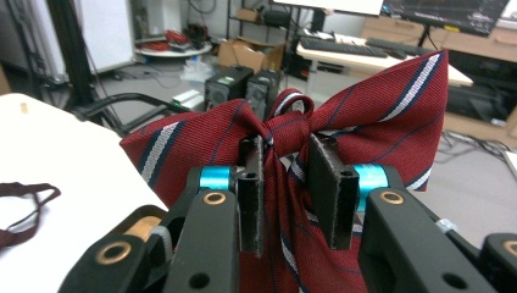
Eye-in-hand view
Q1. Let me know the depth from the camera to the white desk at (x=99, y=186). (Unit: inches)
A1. 16 inches

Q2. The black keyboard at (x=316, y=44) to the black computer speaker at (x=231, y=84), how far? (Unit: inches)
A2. 21 inches

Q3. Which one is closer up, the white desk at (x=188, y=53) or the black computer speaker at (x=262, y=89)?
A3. the black computer speaker

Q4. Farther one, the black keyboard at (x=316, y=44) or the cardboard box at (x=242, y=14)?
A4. the cardboard box

